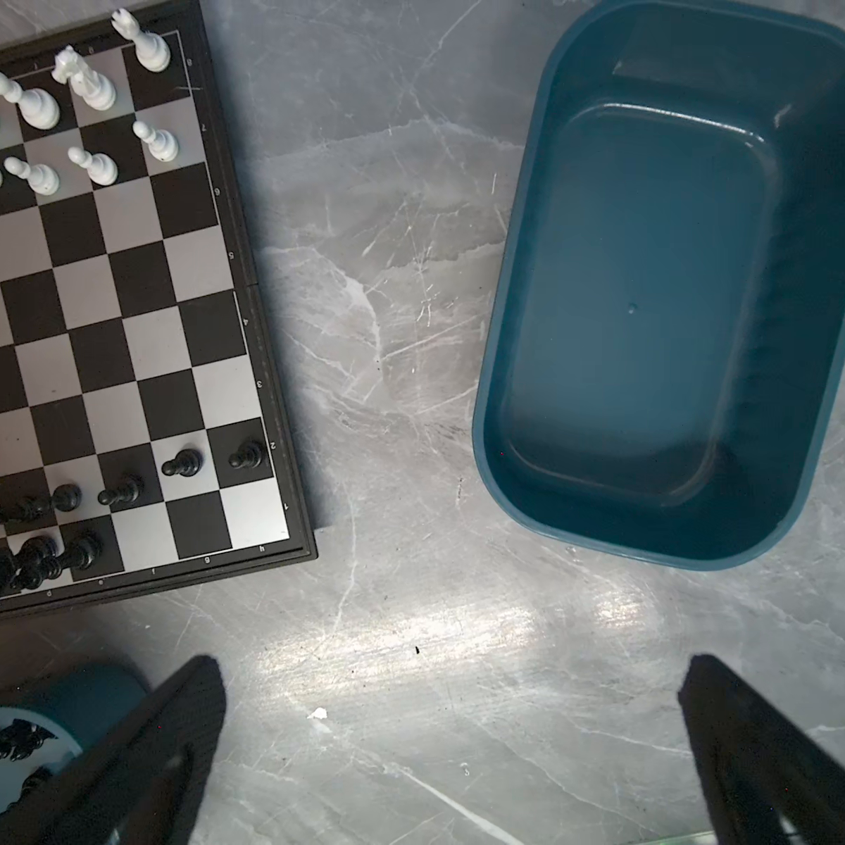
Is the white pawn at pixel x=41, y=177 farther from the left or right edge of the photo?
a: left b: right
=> b
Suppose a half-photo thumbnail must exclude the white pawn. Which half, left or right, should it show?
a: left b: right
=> b
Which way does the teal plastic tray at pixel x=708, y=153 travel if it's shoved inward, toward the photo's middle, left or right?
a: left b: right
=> a
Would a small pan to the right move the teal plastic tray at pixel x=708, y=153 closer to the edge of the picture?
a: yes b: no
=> b
